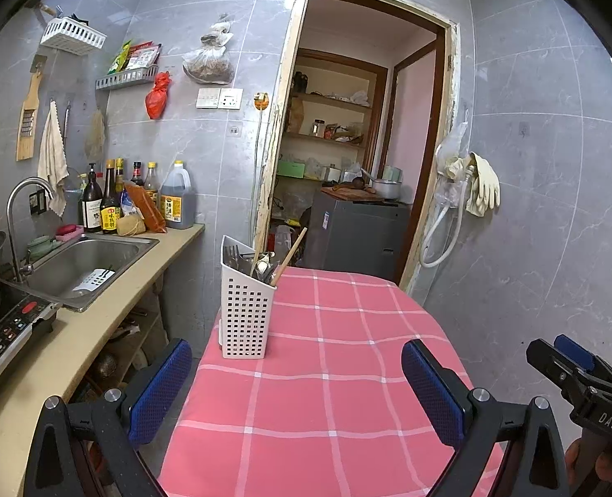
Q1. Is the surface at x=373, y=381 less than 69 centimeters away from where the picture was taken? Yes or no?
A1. Yes

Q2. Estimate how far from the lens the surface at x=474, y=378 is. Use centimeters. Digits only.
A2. 71.0

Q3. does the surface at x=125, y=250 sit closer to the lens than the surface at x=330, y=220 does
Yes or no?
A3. Yes

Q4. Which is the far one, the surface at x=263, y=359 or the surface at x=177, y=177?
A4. surface at x=177, y=177

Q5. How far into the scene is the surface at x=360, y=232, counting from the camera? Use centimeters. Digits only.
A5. 142.5

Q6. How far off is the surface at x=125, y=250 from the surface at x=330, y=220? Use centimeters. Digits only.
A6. 104.9

